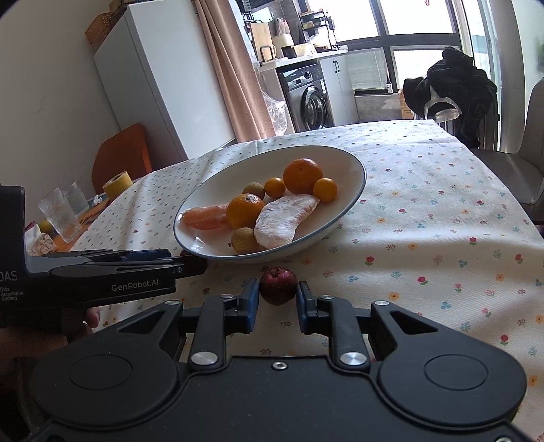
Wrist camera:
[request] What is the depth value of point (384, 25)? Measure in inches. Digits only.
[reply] 69.7
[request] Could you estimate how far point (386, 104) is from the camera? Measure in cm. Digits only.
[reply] 232.8
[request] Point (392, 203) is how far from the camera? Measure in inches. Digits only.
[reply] 9.3
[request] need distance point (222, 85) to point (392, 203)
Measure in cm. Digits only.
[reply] 117.0
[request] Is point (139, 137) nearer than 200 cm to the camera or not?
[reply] Yes.
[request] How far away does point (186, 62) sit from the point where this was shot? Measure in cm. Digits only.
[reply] 92.9
